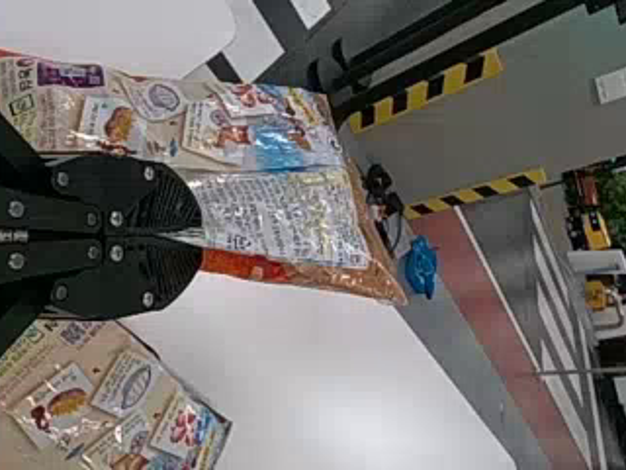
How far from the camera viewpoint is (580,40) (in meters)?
1.714

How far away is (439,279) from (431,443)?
2194 mm

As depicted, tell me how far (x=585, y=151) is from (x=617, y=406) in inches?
340.89

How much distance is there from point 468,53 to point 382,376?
0.943m

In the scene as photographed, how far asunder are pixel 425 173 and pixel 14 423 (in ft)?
7.392

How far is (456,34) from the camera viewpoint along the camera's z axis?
211.4cm

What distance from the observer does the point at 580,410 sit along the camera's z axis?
592.2cm

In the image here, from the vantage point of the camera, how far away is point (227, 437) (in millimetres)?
360

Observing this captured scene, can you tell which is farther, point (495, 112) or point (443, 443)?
point (495, 112)

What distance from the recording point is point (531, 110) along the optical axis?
1922 mm

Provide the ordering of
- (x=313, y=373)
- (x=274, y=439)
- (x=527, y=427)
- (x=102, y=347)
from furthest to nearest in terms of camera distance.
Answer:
(x=527, y=427), (x=313, y=373), (x=274, y=439), (x=102, y=347)

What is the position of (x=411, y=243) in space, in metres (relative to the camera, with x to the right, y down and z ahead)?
(0.579, 0.051, 2.461)

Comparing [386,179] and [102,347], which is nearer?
[102,347]

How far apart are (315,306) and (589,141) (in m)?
1.937

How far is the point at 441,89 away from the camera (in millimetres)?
1975

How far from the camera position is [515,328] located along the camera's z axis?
13.329 feet

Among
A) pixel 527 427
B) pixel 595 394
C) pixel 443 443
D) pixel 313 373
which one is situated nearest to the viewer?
pixel 313 373

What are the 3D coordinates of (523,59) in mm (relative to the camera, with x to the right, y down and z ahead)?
(938, -782, 1836)

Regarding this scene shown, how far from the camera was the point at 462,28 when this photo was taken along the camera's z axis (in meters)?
2.073

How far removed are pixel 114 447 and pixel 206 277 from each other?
169 mm

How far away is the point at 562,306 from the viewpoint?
22.110 feet

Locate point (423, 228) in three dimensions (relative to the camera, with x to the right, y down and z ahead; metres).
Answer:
(0.724, -0.045, 2.746)

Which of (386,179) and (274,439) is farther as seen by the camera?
(386,179)
